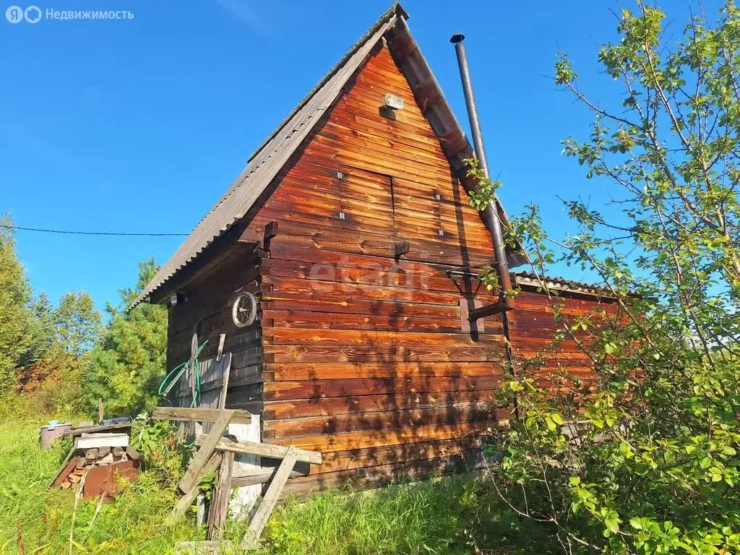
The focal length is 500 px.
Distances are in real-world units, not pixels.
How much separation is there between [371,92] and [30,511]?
826 centimetres

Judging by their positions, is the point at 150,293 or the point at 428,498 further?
the point at 150,293

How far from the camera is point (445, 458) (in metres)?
7.96

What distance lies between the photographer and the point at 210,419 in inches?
254

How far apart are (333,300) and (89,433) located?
186 inches

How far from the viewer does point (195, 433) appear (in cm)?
699

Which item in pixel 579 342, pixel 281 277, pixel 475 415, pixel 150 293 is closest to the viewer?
pixel 579 342

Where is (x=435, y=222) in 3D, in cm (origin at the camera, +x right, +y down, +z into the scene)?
(121, -101, 917)

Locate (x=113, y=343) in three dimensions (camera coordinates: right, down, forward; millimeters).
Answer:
(-10958, 2820, 21188)

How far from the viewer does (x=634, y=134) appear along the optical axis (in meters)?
5.05

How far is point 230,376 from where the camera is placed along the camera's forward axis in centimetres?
747

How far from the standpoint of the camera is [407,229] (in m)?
8.74

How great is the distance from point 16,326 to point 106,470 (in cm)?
2278

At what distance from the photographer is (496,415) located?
8781mm

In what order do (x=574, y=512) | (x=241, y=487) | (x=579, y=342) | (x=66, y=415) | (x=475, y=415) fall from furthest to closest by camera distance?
(x=66, y=415)
(x=475, y=415)
(x=241, y=487)
(x=579, y=342)
(x=574, y=512)

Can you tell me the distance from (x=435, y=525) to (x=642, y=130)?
4932mm

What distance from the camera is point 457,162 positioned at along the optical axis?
9.81 metres

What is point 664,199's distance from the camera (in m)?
4.59

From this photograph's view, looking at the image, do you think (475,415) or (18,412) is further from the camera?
(18,412)

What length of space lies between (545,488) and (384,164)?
583 centimetres

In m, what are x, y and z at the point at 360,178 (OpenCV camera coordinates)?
(-0.15, -1.69, 8.49)

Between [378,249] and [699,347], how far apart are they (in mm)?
4957
